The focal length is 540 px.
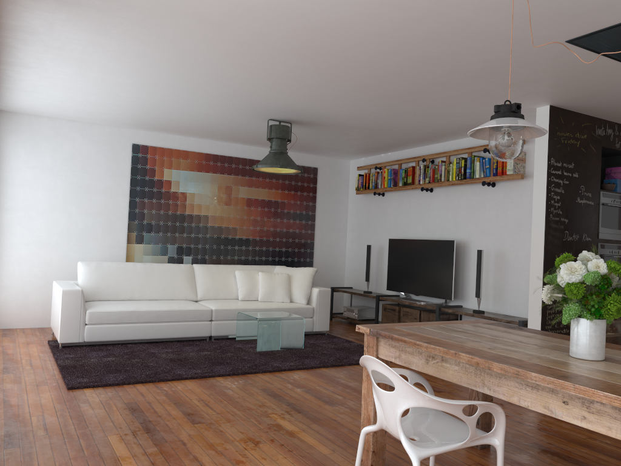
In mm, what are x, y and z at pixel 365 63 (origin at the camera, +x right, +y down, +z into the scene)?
(412, -1257, 3989)

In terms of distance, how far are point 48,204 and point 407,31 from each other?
4.92 m

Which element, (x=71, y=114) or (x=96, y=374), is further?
(x=71, y=114)

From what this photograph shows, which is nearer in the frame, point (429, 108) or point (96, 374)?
point (96, 374)

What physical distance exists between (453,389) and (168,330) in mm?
2977

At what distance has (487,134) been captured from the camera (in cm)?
280

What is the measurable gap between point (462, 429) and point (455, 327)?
2.41 ft

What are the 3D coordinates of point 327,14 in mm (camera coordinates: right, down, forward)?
(98, -1288, 3169)

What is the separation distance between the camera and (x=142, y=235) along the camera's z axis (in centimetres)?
696

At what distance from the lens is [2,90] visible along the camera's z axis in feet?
17.3

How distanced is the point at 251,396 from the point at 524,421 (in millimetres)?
1933

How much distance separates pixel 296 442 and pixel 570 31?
9.64 feet

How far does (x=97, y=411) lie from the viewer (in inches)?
137

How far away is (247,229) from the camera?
770 cm

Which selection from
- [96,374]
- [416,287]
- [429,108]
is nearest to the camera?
[96,374]

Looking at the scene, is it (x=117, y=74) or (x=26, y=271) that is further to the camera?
(x=26, y=271)

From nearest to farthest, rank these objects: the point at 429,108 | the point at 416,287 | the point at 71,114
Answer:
1. the point at 429,108
2. the point at 71,114
3. the point at 416,287

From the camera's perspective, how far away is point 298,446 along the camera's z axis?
9.99ft

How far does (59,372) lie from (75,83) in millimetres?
2558

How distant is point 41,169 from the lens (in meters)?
6.39

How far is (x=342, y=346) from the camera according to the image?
19.8 feet

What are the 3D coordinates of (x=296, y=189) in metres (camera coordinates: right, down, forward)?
(-0.21, -0.65, 8.10)

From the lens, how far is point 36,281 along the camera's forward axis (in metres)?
6.36
